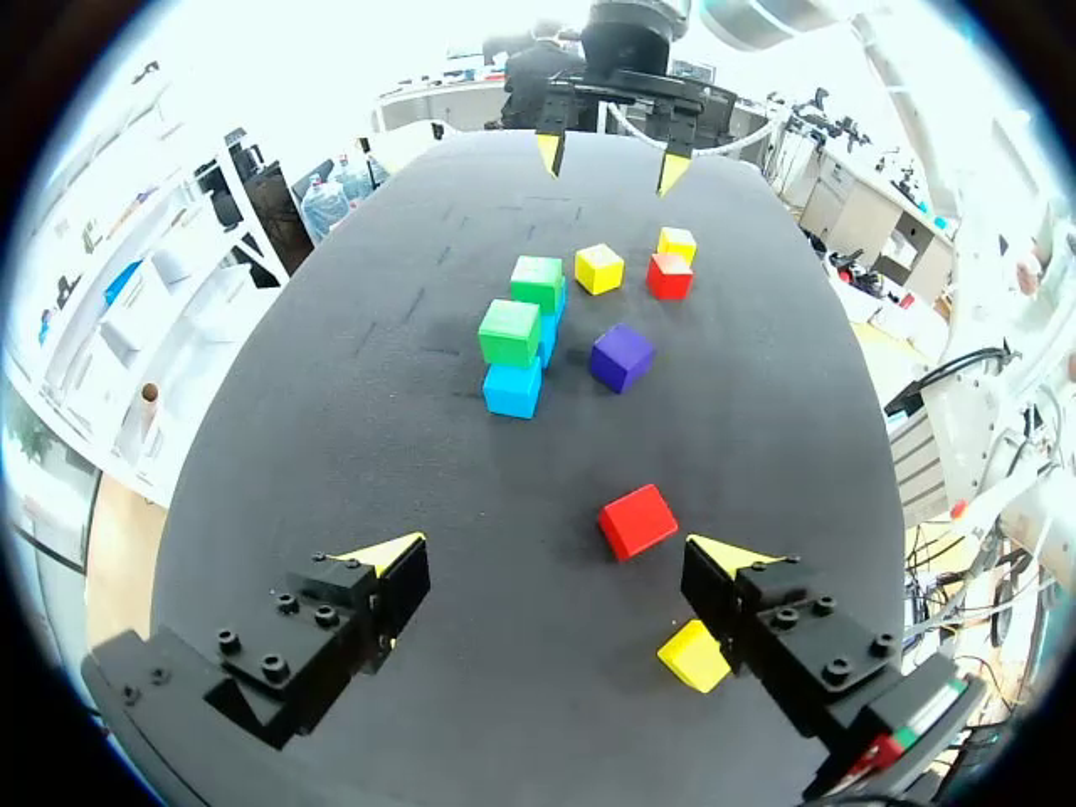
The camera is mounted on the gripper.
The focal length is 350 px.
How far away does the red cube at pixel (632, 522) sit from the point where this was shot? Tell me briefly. Looks like 17.3 cm.
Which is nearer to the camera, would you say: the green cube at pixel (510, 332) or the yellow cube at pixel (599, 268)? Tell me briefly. The green cube is nearer the lens.
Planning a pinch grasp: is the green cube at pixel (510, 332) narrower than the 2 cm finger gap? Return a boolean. false
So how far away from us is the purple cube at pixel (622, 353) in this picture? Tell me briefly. Close to 22.7 cm.
